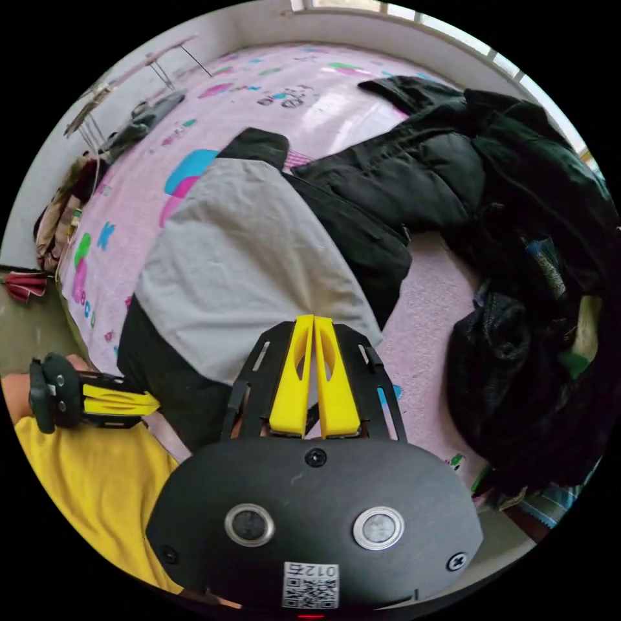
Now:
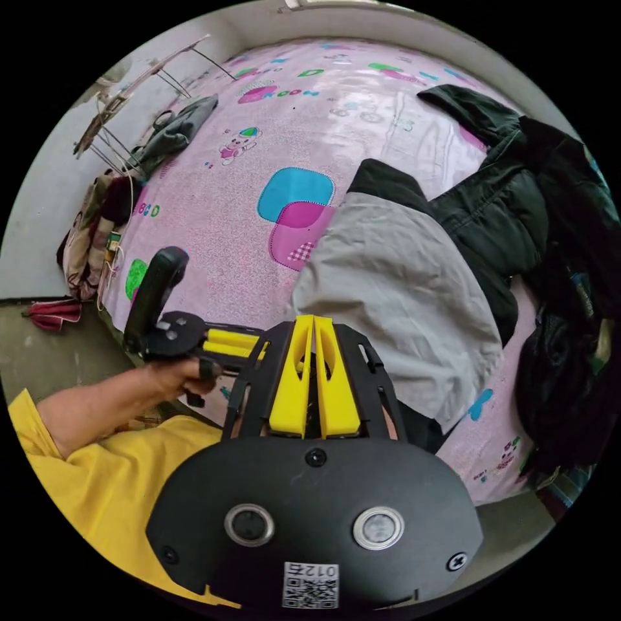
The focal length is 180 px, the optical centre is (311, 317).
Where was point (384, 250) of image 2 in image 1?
[213, 197]
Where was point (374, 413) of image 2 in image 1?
on the gripper
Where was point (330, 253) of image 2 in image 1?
[177, 208]
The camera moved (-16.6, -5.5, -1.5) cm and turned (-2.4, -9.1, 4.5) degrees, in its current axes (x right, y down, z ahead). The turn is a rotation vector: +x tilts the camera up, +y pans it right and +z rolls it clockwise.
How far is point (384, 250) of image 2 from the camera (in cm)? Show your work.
Match in image 1: (213, 197)
Lens distortion: too large to triangulate
Depth by eye: about 17.5 cm
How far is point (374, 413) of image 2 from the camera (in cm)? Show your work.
Match in image 1: it moves with the camera, so can't triangulate
Depth by eye: about 6.2 cm
